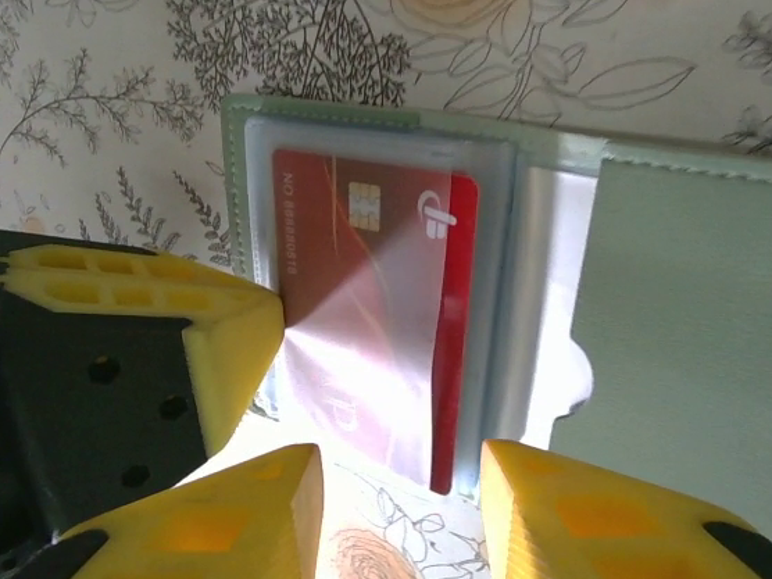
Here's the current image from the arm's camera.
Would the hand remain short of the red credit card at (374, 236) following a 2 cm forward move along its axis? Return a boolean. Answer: true
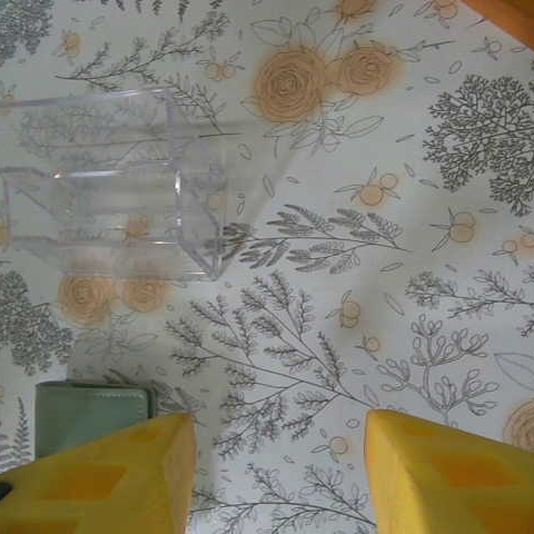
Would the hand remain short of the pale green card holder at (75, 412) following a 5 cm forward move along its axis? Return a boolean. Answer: true
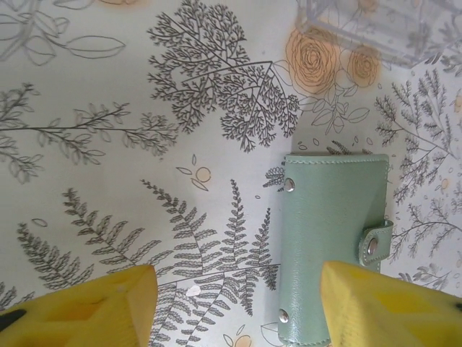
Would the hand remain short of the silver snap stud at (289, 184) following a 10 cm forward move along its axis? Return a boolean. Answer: false
